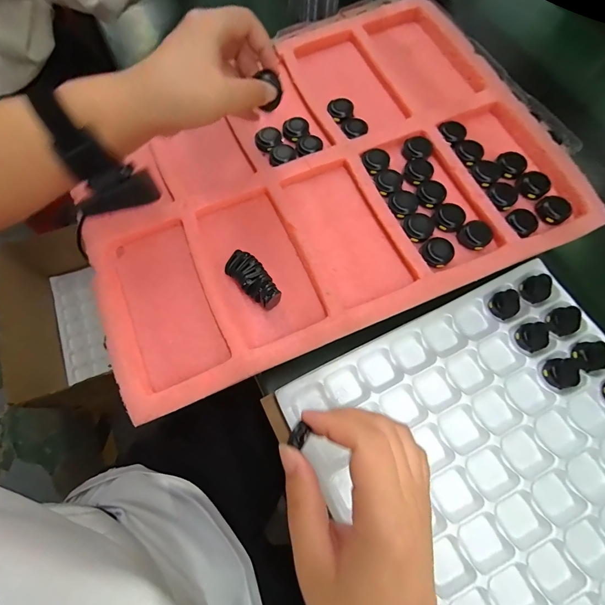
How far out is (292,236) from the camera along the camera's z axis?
13.26 inches

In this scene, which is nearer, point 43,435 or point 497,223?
point 497,223

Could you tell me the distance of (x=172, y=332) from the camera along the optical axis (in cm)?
30.0

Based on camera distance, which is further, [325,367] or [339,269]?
[325,367]

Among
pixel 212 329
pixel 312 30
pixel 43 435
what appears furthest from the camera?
pixel 43 435

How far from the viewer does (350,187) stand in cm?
35.7

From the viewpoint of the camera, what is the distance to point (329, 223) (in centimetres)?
34.4

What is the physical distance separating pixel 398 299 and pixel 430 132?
20.5 cm

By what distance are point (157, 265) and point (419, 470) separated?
0.936ft

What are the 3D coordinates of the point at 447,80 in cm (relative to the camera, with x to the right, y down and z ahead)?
(17.0, -26.3, 40.8)

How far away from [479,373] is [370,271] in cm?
17.2

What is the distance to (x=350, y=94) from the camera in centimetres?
40.1

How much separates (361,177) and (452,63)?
0.676 feet

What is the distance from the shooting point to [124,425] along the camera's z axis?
95.7 cm

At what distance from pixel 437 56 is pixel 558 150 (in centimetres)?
18.5

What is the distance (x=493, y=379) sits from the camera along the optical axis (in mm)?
362

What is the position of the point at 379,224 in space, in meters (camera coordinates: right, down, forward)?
(0.077, -0.080, 0.345)

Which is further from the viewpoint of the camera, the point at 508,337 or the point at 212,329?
the point at 508,337

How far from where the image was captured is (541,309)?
0.394 metres

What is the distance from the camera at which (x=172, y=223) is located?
1.098 feet

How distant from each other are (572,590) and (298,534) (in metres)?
0.310

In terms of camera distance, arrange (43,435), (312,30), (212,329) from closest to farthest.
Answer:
(212,329), (312,30), (43,435)

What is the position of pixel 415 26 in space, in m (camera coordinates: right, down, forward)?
(0.144, -0.356, 0.442)
